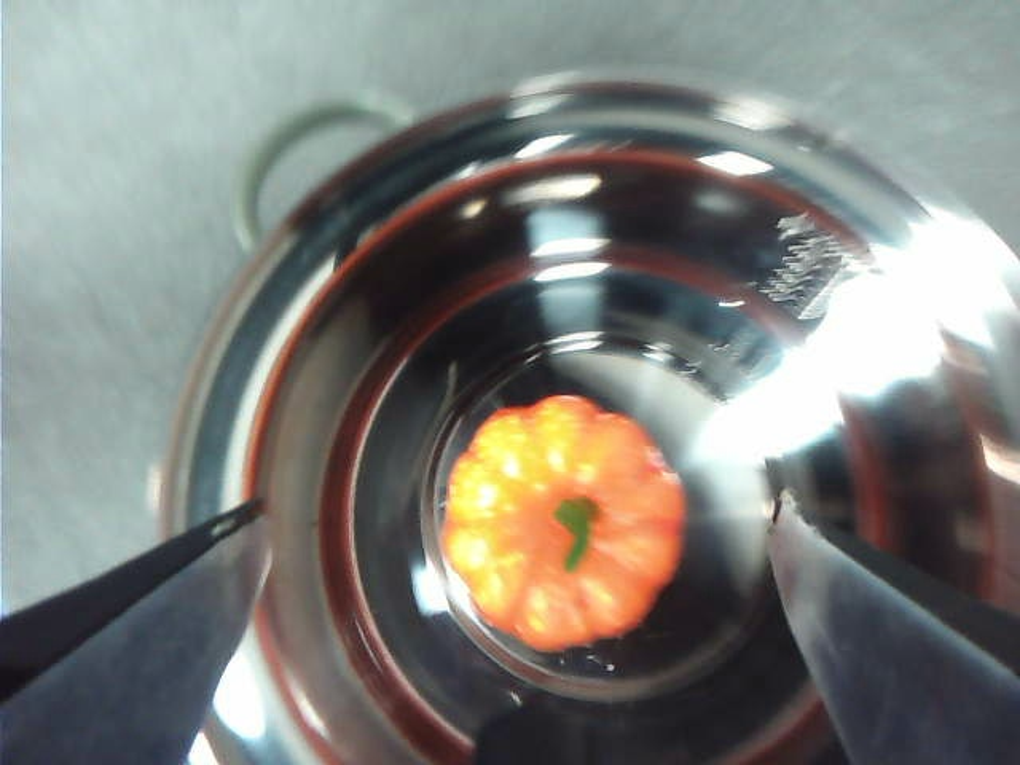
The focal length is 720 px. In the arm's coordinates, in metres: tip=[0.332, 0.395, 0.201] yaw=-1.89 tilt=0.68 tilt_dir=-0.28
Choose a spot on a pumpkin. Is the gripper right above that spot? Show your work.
Pumpkin: at (566, 521)
Where the gripper would land: (527, 549)
Error right in the image ≈ 0.011 m
Error up in the image ≈ 0.008 m
Image right, in the arm's axes = (cos(yaw), sin(yaw)) = (cos(-1.89), sin(-1.89)) = (-0.314, -0.949)
Image up, in the arm's axes = (-sin(yaw), cos(yaw)) = (0.949, -0.314)
Move = error right · image right + error up · image up = 0.011 · (-0.314, -0.949) + 0.008 · (0.949, -0.314) = (0.004, -0.013) m
Target = tip + move = (0.332, 0.395) + (0.004, -0.013) = (0.336, 0.382) m
Distance to move = √(0.004² + (-0.013)²) = 0.014 m
Lined up (within 0.02 m)? 0.014 < 0.02, so yes
